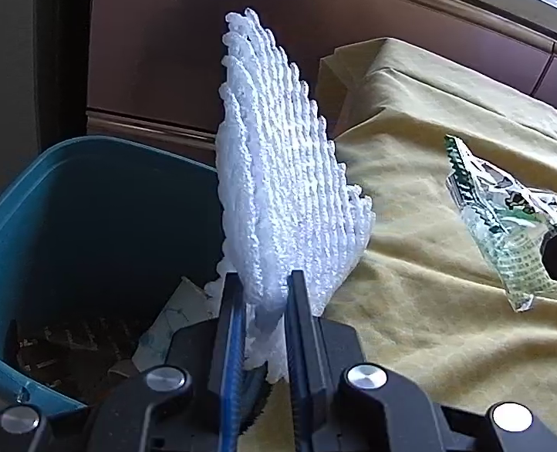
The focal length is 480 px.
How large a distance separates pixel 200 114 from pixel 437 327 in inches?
23.33

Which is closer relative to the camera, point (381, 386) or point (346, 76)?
point (381, 386)

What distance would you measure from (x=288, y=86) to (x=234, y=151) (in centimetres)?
4.7

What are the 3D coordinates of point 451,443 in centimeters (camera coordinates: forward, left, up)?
(7.4, -3.0, -3.9)

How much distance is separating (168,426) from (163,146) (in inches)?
28.74

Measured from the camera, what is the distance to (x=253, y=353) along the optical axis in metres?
0.129

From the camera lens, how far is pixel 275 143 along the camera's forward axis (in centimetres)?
14.7

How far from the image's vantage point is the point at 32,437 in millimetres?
66

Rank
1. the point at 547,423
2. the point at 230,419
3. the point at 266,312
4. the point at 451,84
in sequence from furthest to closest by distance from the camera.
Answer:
the point at 451,84, the point at 547,423, the point at 266,312, the point at 230,419

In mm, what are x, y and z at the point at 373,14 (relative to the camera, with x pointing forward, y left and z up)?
(609, -135, 292)

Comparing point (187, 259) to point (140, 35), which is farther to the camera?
point (140, 35)

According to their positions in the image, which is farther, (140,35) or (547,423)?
(140,35)

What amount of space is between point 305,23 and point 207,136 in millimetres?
249

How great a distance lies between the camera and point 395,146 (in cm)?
31.9

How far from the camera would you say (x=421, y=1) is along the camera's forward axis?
593 mm

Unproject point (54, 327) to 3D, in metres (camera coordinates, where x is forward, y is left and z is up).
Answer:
(0.358, 0.184, -0.088)

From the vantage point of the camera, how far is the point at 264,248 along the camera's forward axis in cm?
12.1

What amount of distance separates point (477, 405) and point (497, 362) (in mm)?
27

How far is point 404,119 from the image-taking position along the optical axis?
0.334 meters

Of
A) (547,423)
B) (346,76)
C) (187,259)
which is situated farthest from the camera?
(346,76)

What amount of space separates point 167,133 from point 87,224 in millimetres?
427

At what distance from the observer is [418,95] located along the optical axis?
15.18 inches

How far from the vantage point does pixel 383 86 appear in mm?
376
